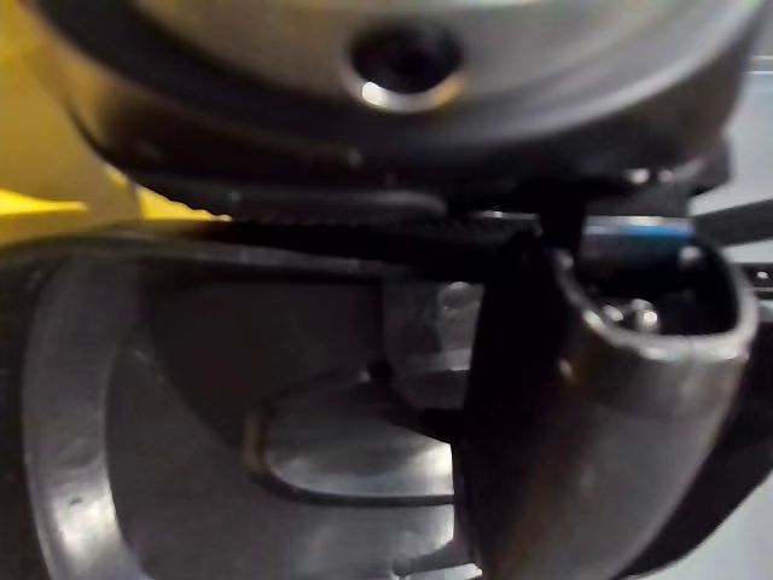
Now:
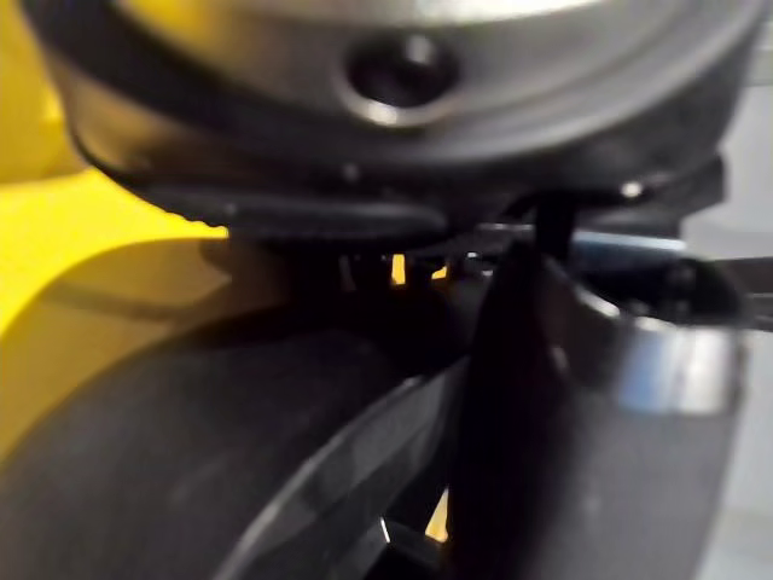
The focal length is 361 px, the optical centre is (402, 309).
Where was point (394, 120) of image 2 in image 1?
moved
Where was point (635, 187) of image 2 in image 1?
moved
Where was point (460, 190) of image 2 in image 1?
on the gripper
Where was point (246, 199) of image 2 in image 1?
on the gripper
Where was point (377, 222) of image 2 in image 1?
on the gripper
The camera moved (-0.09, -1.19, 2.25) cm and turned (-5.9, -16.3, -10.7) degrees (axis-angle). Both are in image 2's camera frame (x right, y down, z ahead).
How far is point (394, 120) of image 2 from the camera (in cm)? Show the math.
In image 1: it moved, so can't triangulate
Depth ≈ 4.4 cm
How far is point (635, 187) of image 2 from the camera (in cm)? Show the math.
In image 1: it moved, so can't triangulate
Depth ≈ 5.5 cm
